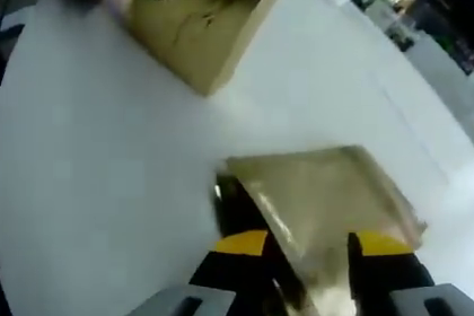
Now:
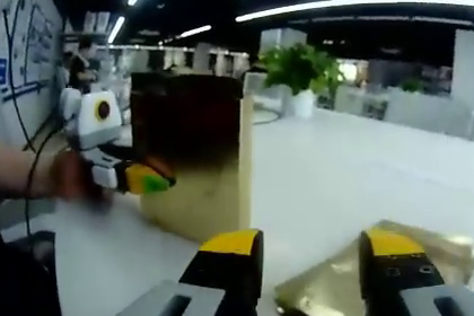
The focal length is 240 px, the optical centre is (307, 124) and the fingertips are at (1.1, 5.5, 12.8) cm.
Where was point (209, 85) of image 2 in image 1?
out of view
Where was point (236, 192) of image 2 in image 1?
[234, 35]
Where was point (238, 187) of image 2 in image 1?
[239, 32]
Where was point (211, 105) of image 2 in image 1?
out of view
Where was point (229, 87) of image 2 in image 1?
out of view
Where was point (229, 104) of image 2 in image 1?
out of view
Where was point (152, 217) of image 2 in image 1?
[133, 27]
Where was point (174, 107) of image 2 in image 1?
out of view
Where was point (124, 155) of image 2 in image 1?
out of view
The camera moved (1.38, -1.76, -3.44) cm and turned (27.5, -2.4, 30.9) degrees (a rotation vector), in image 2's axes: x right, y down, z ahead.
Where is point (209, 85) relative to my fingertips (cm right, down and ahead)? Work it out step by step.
Same point in image 1: out of view, so can't triangulate
Depth ≈ 17.9 cm
Right of the camera ≈ -7.8 cm
Down from the camera ≈ -3.1 cm
From the fingertips = (right, down, depth) − fingertips = (-7.8, -3.1, 17.9) − (1.1, 5.5, 12.8) = (-8.9, -8.6, 5.1) cm
Between the fingers? no
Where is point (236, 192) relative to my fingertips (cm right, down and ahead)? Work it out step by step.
Same point in image 1: (234, 35)
Lens distortion: too large to triangulate
Depth ≈ 19.6 cm
Right of the camera ≈ -6.1 cm
Down from the camera ≈ 5.9 cm
From the fingertips = (right, down, depth) − fingertips = (-6.1, 5.9, 19.6) − (1.1, 5.5, 12.8) = (-7.2, 0.4, 6.8) cm
Between the fingers? no
